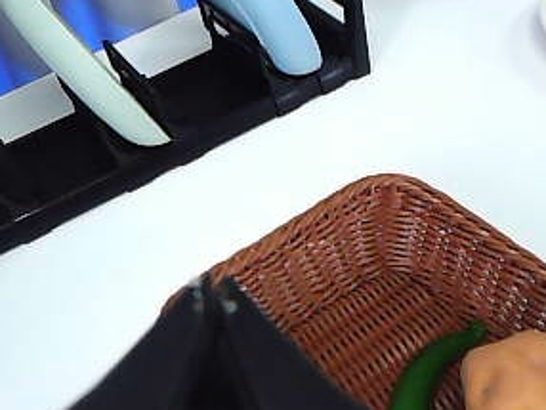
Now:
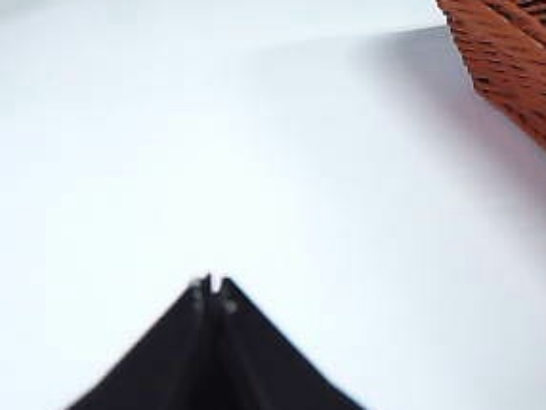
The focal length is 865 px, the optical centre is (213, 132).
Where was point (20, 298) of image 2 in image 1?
out of view
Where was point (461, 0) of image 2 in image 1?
hidden
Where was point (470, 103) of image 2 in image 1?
hidden
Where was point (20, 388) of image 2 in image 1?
out of view
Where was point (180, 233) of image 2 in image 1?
out of view
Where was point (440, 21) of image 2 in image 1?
hidden
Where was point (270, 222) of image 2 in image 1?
out of view
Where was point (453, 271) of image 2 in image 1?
out of view
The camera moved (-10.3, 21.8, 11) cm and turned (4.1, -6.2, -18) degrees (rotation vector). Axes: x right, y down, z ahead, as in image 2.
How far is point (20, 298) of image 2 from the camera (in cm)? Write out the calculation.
In image 1: out of view, so can't triangulate
Estimated depth ≈ 28.9 cm
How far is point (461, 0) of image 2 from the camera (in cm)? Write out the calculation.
In image 1: hidden, so can't triangulate
Estimated depth ≈ 35.2 cm
